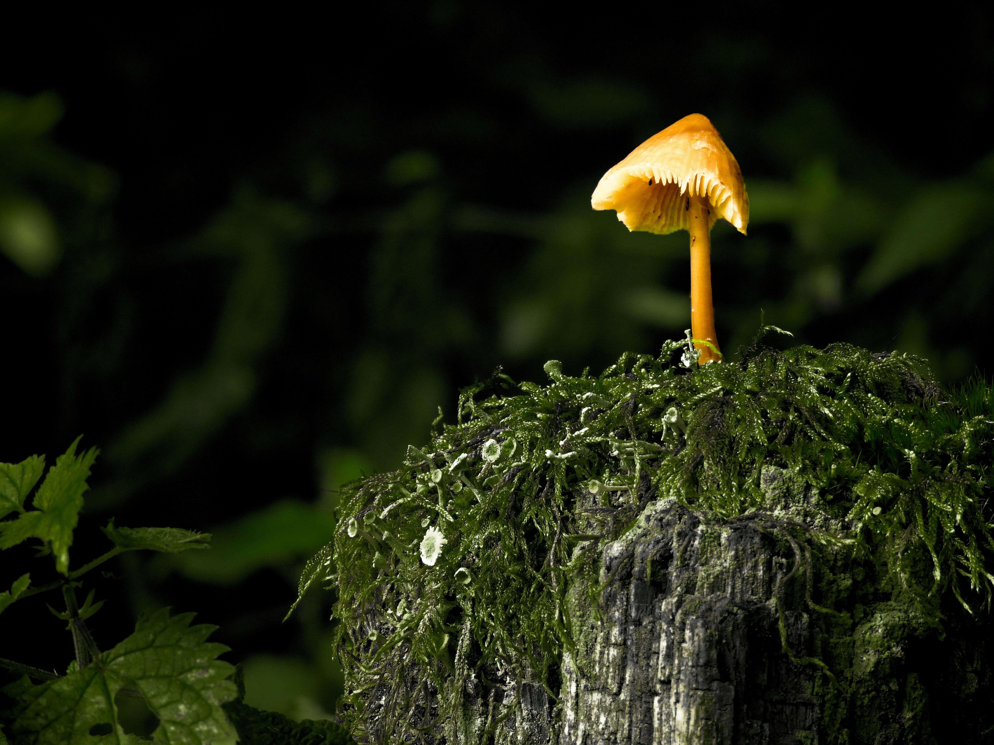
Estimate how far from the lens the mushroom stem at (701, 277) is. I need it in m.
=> Maybe 0.202 m.
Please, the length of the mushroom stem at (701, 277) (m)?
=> 0.029 m, roughly.
